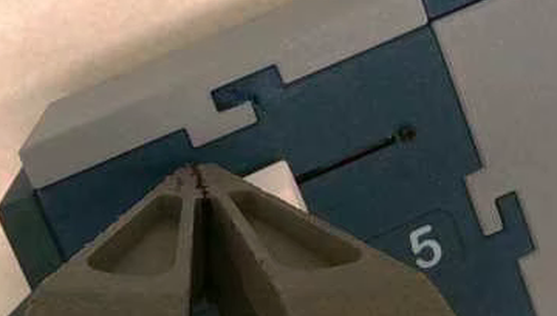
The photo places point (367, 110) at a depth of 162mm.
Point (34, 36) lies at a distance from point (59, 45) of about 9mm.
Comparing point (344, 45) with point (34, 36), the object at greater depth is point (34, 36).
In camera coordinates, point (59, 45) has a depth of 223mm.
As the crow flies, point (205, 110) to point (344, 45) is 35mm.
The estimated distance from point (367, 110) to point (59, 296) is 98mm.
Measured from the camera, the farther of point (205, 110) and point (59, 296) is point (205, 110).
